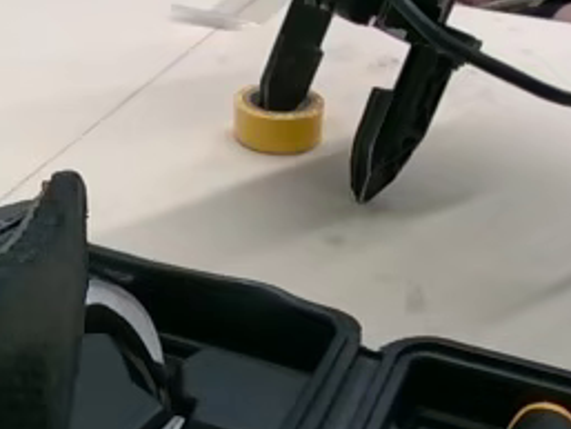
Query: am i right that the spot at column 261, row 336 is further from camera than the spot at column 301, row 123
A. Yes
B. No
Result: B. No
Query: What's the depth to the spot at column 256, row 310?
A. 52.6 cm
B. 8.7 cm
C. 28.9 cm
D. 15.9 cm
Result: C. 28.9 cm
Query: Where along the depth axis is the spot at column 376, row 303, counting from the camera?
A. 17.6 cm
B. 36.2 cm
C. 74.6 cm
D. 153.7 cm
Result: B. 36.2 cm
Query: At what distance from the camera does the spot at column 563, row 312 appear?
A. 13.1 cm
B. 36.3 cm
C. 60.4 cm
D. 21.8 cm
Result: B. 36.3 cm
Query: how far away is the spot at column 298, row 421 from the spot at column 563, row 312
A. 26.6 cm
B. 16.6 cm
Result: B. 16.6 cm
